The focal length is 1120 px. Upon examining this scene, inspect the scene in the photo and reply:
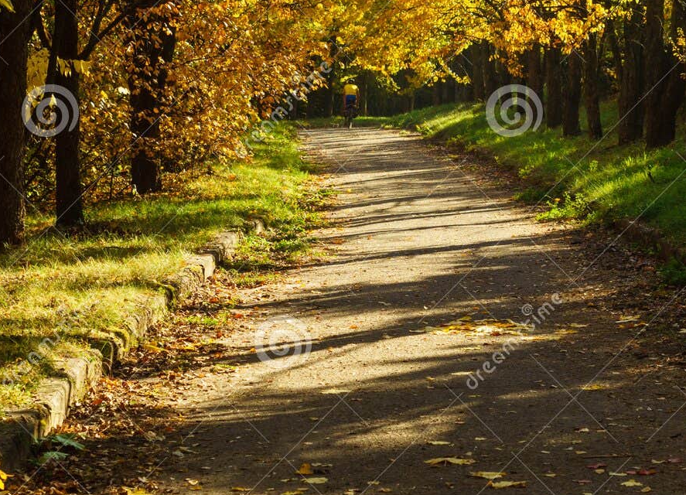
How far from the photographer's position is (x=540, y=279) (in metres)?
12.1

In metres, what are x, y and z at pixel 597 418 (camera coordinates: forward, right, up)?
(6.93, 1.60, -1.07)

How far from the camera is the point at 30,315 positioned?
9.24m

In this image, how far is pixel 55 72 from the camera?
48.6 ft

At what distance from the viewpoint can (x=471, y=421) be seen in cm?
694

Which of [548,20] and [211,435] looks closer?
[211,435]

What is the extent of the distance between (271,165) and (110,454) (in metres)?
22.4

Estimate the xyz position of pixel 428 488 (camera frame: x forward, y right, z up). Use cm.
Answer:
(574, 44, -124)

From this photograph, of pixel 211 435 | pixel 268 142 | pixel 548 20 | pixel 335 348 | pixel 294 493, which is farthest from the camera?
pixel 268 142

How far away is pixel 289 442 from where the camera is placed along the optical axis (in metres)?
6.68

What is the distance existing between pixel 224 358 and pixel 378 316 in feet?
6.37

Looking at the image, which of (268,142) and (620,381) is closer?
(620,381)

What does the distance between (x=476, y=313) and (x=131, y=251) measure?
4.64 metres

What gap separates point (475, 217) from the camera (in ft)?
60.3

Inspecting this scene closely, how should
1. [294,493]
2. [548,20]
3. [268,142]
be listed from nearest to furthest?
[294,493], [548,20], [268,142]

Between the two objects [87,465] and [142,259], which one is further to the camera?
[142,259]

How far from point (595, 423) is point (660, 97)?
16.2 meters

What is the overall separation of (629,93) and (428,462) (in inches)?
781

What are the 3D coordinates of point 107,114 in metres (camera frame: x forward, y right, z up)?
(18.45, -3.83, 2.18)

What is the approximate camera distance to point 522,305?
10693 mm

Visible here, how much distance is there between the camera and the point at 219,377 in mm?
8427

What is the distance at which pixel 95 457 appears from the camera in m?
6.60

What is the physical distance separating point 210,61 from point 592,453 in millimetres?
14372
